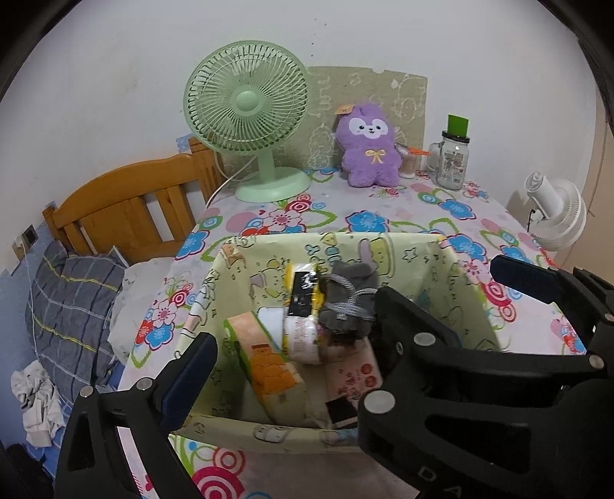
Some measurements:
From the camera, how far is the spot at (x=251, y=318)? [centimeters] Use a full sentence. In this image, the depth of the spot at (x=251, y=318) is roughly 15.6 centimetres.
How far away from the viewer does the box seen at (x=457, y=282) sit? [centimeters] Use a full sentence. The camera is separated from the box seen at (x=457, y=282) by 15.3 centimetres.
Checking: how far is the spot at (x=350, y=318) from my camera right now? [centimeters] Use a full sentence. The picture puts the spot at (x=350, y=318) at a depth of 15.8 centimetres.
Judging by depth only, is the spot at (x=308, y=185) nearer to the viewer than the spot at (x=275, y=352)? Yes or no? no
How much distance lies between the box seen at (x=457, y=282) and the spot at (x=308, y=185), point to point? [centimeters] Use a full sentence. The spot at (x=308, y=185) lies at a distance from the box seen at (x=457, y=282) of about 41.5 centimetres.
Is it the spot at (x=234, y=386) or the spot at (x=388, y=167) that's farther from the camera? Use a full sentence. Between the spot at (x=234, y=386) and the spot at (x=388, y=167), the greater distance from the camera belongs to the spot at (x=388, y=167).
